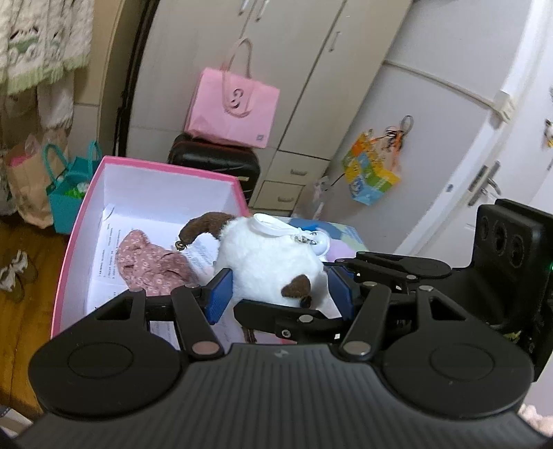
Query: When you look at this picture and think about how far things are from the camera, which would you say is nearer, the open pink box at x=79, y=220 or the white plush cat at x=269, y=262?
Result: The white plush cat
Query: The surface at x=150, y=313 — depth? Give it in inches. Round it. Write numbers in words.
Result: Three inches
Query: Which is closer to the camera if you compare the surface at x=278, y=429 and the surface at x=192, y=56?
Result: The surface at x=278, y=429
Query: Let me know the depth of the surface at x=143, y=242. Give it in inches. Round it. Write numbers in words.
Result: Twelve inches
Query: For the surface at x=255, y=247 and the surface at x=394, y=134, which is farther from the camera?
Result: The surface at x=394, y=134
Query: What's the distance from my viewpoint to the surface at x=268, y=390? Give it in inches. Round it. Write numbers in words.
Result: Two inches
